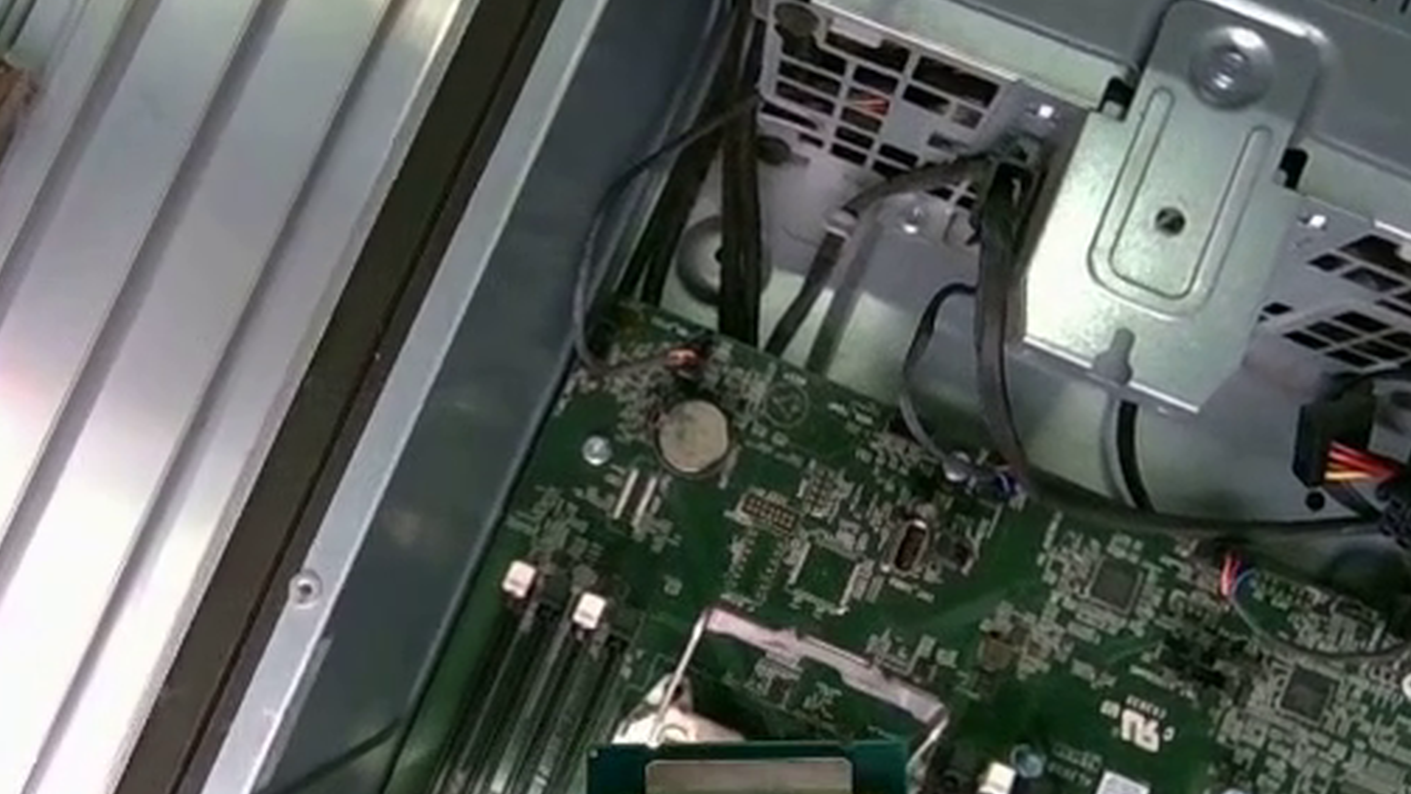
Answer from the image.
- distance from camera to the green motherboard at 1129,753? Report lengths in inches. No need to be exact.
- ~12 inches
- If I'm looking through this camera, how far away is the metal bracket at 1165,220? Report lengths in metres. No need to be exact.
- ~0.23 metres
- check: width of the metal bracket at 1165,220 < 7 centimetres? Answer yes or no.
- Yes
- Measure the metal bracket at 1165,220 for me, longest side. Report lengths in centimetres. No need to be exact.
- ~8 centimetres
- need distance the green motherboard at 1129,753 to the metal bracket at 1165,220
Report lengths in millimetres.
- ~150 millimetres
